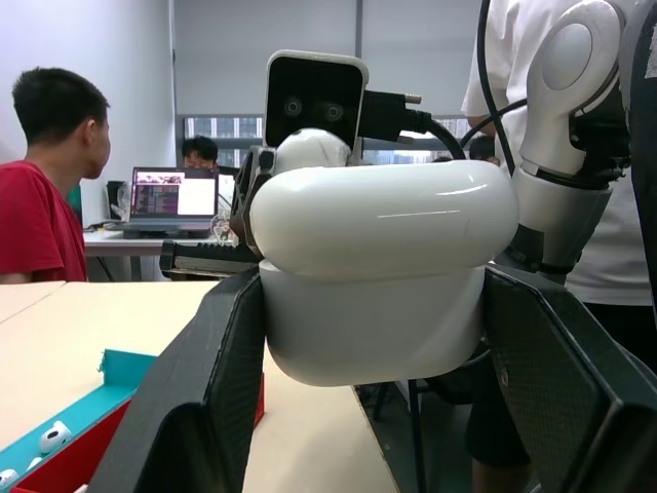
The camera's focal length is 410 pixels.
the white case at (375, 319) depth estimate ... 9 centimeters.
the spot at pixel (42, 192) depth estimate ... 90 centimeters.
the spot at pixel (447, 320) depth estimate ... 9 centimeters.
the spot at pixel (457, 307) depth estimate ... 9 centimeters.
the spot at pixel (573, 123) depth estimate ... 26 centimeters.
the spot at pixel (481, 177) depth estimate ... 8 centimeters.
